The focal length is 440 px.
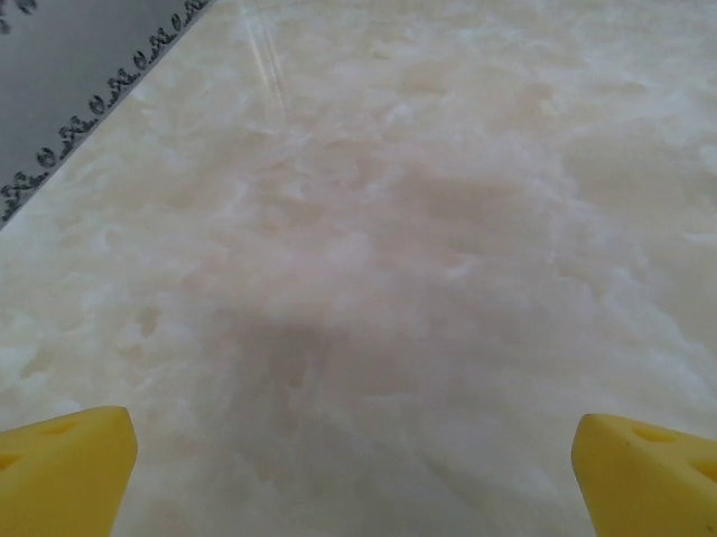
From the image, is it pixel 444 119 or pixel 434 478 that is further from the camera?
pixel 444 119

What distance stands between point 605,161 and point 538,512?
162 mm

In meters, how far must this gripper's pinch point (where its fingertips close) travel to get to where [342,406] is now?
0.07

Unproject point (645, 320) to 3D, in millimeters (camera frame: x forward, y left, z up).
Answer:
(167, -113, -19)

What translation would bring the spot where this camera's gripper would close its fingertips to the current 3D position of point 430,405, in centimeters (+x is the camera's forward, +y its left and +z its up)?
(6.5, -2.8, -1.4)

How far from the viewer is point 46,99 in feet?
0.98

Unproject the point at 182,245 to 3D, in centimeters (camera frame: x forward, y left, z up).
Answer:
(21.0, 8.1, 1.3)

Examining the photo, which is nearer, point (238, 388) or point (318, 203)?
point (238, 388)

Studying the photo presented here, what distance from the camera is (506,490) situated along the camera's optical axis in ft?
0.47

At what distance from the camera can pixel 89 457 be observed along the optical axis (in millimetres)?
80

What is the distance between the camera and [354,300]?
0.606 feet

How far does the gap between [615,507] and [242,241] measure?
17.1cm

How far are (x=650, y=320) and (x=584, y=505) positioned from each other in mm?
75

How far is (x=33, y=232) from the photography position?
0.22m

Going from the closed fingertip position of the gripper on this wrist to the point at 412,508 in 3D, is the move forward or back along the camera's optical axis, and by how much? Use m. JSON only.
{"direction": "forward", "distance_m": 0.048}

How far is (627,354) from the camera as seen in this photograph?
0.529ft

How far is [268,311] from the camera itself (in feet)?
0.61

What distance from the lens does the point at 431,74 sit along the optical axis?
25.9cm

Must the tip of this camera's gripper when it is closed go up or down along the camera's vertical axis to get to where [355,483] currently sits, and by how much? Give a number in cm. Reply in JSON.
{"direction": "down", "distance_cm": 3.7}

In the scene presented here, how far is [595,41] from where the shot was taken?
0.26 metres

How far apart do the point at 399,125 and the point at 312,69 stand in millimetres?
77

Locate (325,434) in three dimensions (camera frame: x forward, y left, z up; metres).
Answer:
(0.157, 0.009, -0.058)

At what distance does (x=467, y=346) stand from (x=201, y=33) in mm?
286

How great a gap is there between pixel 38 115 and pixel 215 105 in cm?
13.6

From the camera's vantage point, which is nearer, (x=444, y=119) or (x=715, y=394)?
(x=715, y=394)
